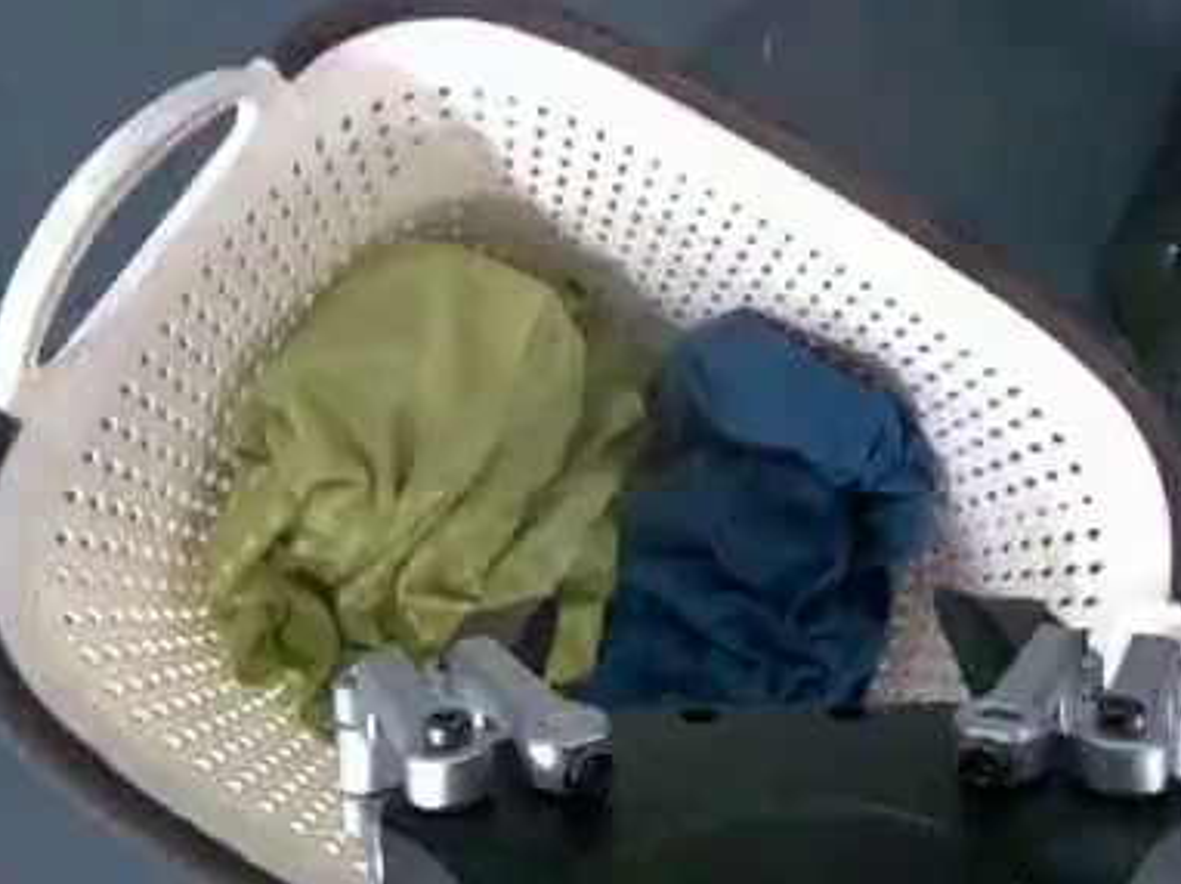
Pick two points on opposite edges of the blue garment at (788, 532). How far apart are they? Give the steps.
Actual size ≈ 12.7 cm
Opposite edges: (628, 497), (906, 558)
Size in pixels = sqrt((906 - 628)^2 + (558 - 497)^2) = 285 px
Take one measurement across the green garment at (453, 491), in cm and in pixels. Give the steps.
Actual size ≈ 15.0 cm
Opposite edges: (239, 456), (611, 518)
Size in pixels = sqrt((611 - 239)^2 + (518 - 456)^2) = 377 px
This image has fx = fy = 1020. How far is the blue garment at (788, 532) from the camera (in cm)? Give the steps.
Distance = focal length * actual size / size in pixels = 1020 * 12.7 / 285 = 45.5 cm
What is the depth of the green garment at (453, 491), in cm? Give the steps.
Distance = focal length * actual size / size in pixels = 1020 * 15.0 / 377 = 40.6 cm
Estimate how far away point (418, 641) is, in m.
0.411
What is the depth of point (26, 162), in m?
0.473
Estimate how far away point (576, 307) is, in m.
0.455
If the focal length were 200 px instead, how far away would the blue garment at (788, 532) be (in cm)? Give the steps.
Distance = focal length * actual size / size in pixels = 200 * 12.7 / 285 = 8.9 cm
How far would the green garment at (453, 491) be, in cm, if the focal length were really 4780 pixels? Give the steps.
Distance = focal length * actual size / size in pixels = 4780 * 15.0 / 377 = 190.2 cm
